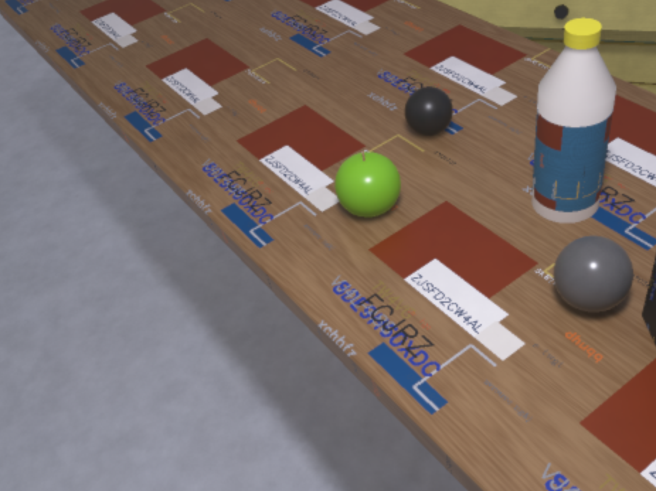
<question>I'm checking: the spot at (x=554, y=178) further than 200 cm from the camera?</question>
<answer>No.</answer>
<question>depth from camera for the bottle near (x=573, y=128)</question>
<answer>Around 64.0 cm.</answer>
<question>What depth does the camera see the ball near (x=592, y=273) at?</question>
<answer>Around 59.0 cm.</answer>
